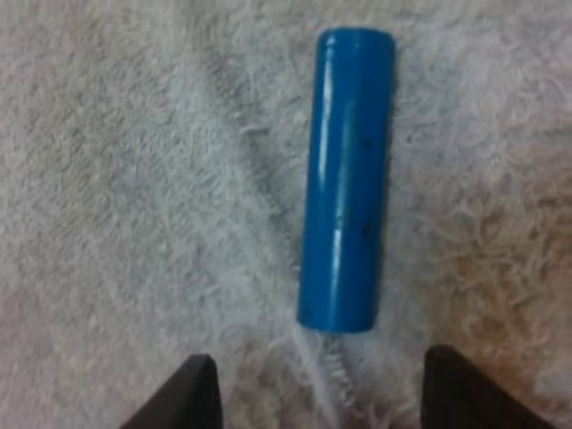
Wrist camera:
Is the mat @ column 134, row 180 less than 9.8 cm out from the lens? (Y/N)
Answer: N
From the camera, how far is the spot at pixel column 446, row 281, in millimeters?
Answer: approximately 121 mm
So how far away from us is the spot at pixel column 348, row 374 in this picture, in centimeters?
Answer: approximately 13.1 cm
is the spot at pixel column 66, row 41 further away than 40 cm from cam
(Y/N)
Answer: N
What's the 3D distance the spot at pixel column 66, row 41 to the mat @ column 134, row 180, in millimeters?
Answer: approximately 56 mm
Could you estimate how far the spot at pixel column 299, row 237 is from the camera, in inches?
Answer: approximately 5.4 in
